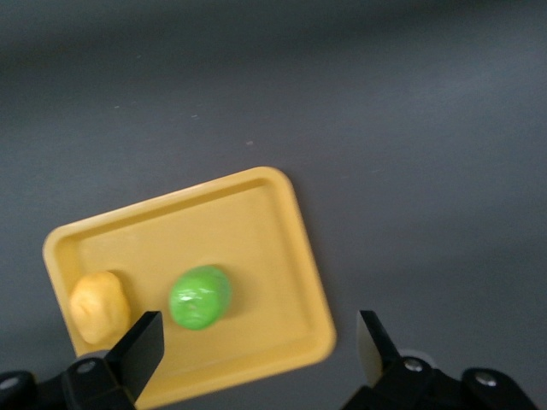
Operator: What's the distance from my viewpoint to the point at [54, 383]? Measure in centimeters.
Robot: 10.6 centimeters
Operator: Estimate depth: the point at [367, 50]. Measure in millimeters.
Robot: 425 millimeters
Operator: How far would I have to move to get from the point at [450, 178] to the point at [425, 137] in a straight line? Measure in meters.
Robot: 0.064 meters
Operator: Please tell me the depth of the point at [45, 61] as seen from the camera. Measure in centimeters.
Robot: 42.5 centimeters
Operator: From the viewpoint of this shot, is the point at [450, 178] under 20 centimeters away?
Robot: no
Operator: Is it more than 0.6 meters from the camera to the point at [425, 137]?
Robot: no
